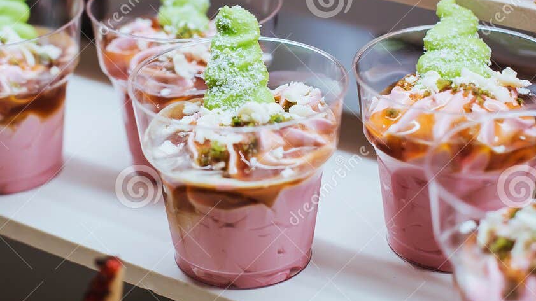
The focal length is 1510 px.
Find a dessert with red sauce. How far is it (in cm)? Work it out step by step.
Pixel: (240, 150)
Edges: (240, 286), (242, 9)
Size in the image = √((242 - 240)² + (286 - 9)²) = 277 px
Actual size ≈ 11.0 cm
Distance from the camera = focal length × actual size / size in the image = 1510 × 11.0 / 277 = 60.0 cm
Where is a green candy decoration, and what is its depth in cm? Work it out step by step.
Pixel: (237, 63)
Edges: (235, 110), (237, 6)
Size in the image = √((237 - 235)² + (110 - 6)²) = 104 px
Actual size ≈ 4.2 cm
Distance from the camera = focal length × actual size / size in the image = 1510 × 4.2 / 104 = 61.0 cm
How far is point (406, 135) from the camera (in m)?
0.593
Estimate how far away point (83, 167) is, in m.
0.713
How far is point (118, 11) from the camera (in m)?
0.724
